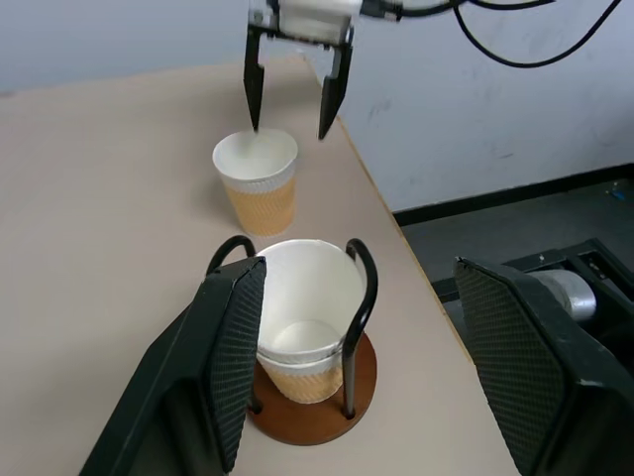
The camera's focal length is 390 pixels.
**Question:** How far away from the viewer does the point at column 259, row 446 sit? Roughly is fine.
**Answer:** Roughly 27cm.

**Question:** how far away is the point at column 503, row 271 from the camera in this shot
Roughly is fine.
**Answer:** It's roughly 8cm from the lens.

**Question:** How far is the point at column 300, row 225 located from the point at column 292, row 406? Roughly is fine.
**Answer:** ~19cm

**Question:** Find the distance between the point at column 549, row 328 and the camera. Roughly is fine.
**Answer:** Estimated at 7cm.

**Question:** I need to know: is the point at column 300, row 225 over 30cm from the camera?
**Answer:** Yep

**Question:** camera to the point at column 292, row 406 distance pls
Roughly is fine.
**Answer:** It's 28cm away.

